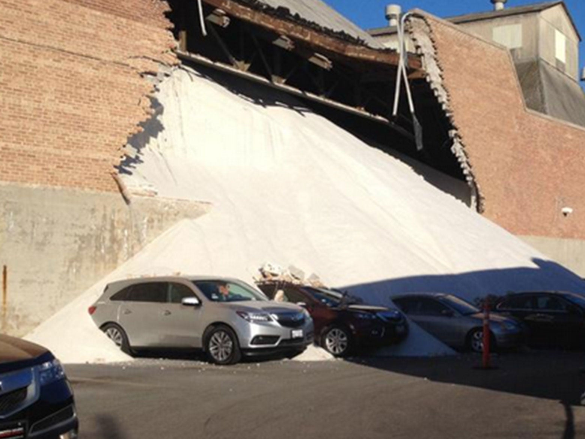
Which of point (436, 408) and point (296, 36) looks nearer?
point (436, 408)

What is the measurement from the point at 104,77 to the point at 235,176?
22.7 feet

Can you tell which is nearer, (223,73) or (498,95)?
(223,73)

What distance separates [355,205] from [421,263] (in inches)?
126

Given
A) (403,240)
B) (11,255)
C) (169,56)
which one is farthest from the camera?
(403,240)

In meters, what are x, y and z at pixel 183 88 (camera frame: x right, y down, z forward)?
(-3.18, -3.82, 28.61)

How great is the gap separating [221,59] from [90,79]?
10234mm

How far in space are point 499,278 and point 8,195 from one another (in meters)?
14.2

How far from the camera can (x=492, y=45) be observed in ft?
124

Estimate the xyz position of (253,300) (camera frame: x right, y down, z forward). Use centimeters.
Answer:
(-69, 146, 1757)

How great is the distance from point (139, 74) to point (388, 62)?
13180 mm

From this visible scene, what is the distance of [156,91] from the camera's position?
1076 inches

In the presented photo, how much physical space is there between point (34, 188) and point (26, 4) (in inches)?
151

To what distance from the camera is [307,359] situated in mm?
18023

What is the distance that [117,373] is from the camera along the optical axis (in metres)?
15.3

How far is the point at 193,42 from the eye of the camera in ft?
99.4

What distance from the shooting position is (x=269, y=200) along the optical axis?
26393mm

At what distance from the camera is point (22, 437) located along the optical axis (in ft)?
24.0

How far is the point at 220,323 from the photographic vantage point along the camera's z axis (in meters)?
16.7

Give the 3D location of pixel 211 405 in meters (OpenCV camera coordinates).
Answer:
(-0.97, 2.23, 11.77)

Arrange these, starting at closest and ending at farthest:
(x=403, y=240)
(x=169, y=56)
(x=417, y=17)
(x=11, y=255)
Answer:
1. (x=11, y=255)
2. (x=169, y=56)
3. (x=403, y=240)
4. (x=417, y=17)

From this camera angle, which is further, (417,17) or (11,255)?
(417,17)

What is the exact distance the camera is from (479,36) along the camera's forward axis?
37359 millimetres
